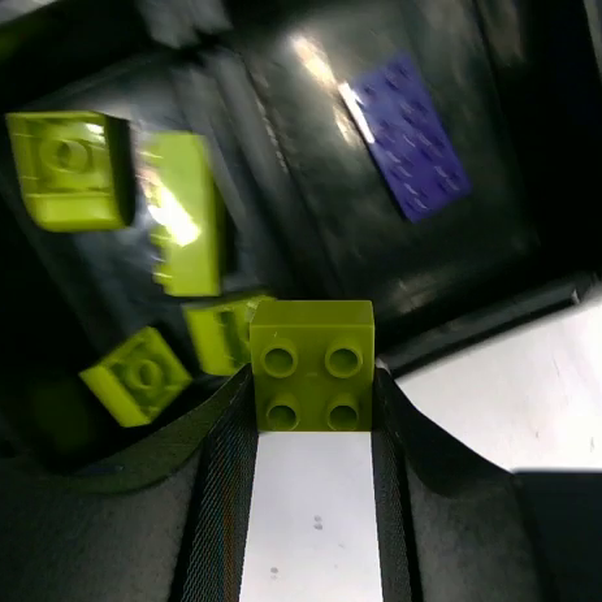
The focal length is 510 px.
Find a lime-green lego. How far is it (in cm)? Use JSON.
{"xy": [314, 347], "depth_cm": 13.8}
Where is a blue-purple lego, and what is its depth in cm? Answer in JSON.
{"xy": [388, 100], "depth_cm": 21.3}
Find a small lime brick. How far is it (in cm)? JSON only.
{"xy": [73, 161], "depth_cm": 20.2}
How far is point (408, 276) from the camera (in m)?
0.244
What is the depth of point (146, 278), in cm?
23.4
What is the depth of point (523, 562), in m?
0.034
